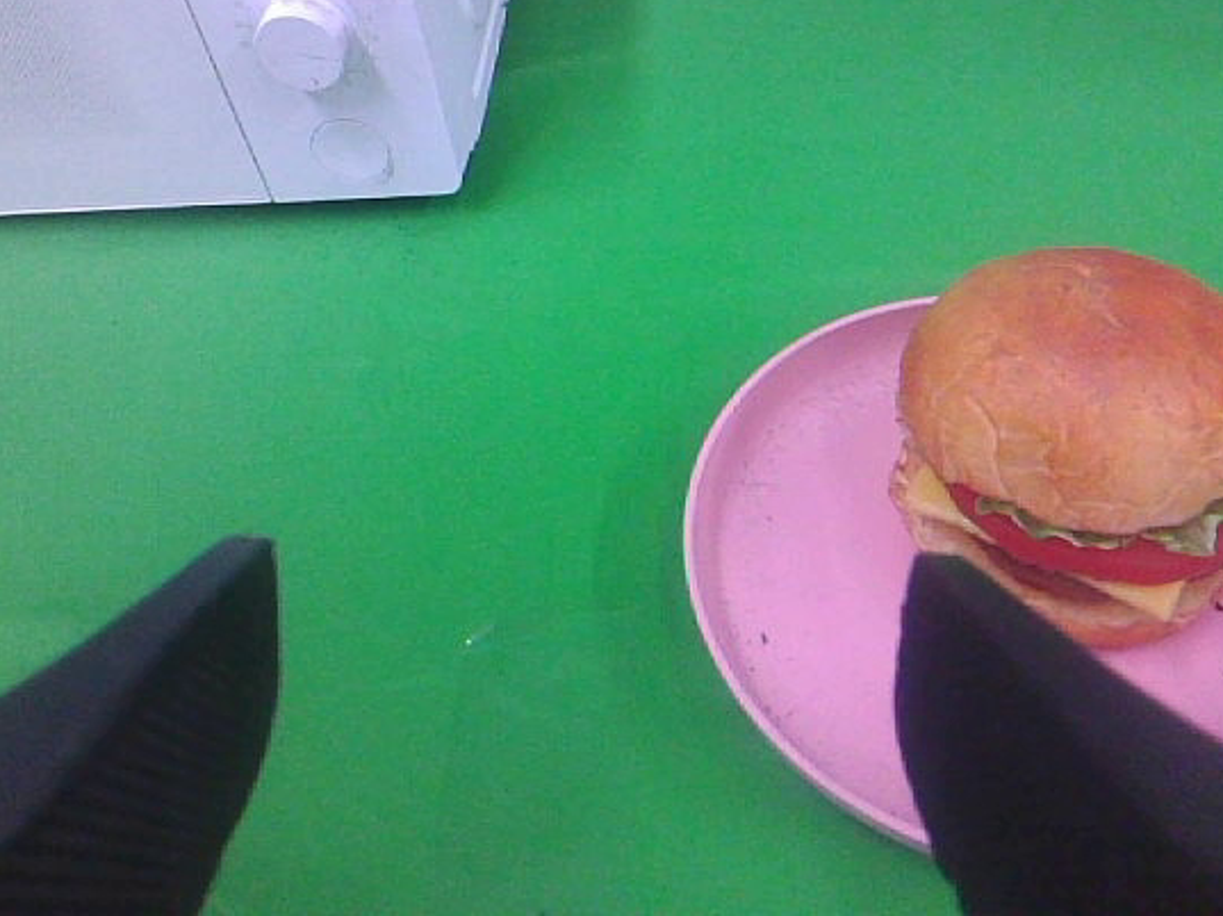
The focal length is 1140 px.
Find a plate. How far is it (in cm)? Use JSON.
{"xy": [798, 550], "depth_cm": 39.2}
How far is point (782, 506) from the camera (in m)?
0.403
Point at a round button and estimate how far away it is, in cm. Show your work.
Location: (349, 146)
Edges: (319, 125), (391, 177)
Size in the image = √((391 - 319)² + (177 - 125)²) = 89 px
Real size ≈ 3.9 cm
Depth = focal length × real size / size in the image = 1140 × 3.9 / 89 = 50.0 cm
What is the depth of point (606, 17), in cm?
63.0
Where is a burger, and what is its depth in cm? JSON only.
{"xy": [1107, 447], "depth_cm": 29.3}
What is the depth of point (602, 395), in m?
0.456
